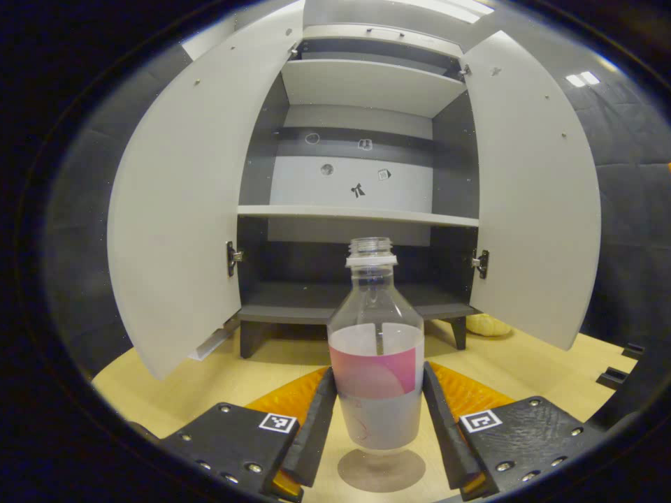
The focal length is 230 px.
Need the farther of the cabinet at (358, 216) and pixel (426, 250) from the camera.
Pixel (426, 250)
What's the camera depth reading for pixel (224, 350)? Round it. Write numbers in words.
Seventeen inches
How far apart, point to point, are pixel (507, 177) and the cabinet at (358, 216)? Round it. Write numbers in words.
Eleven inches
Where along the depth axis is pixel (195, 214), counting from the camera? Round it. Write numbers in words.
Nine inches
